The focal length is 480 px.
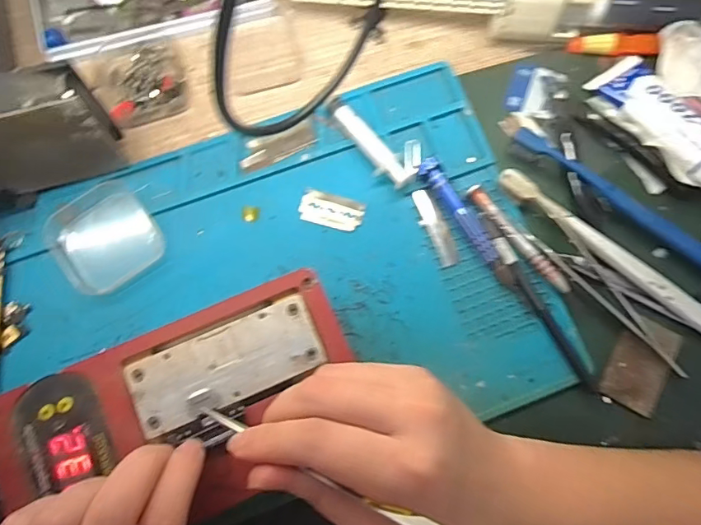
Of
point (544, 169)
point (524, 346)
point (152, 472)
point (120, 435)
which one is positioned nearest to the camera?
point (152, 472)

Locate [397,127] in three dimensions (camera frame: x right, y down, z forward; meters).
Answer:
(0.034, -0.098, 0.354)

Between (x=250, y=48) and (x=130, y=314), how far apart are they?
0.219 meters

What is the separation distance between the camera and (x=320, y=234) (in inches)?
13.22

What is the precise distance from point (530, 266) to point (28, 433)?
1.035 ft

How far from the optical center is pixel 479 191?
0.339m

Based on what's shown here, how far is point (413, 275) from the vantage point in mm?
330

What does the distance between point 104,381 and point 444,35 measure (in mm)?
340

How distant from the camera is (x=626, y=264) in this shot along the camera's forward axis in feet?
1.078

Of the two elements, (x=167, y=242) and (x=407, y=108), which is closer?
(x=167, y=242)

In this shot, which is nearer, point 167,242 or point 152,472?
point 152,472

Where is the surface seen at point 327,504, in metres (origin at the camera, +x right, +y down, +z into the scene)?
(-0.010, 0.106, 0.209)

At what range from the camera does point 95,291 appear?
30.4cm

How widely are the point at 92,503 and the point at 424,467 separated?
0.134 m

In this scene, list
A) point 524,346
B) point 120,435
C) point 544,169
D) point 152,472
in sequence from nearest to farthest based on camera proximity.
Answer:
point 152,472
point 120,435
point 524,346
point 544,169

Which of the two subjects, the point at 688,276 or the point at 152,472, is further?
the point at 688,276

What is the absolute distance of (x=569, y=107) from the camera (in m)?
0.363

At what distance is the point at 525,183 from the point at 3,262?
0.357 meters

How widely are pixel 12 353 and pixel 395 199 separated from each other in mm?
276

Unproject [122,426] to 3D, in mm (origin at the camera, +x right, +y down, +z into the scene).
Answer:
(-119, 85, 246)

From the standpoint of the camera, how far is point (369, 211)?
339 mm

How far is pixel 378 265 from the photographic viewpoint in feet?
1.086

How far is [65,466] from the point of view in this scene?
0.242 m
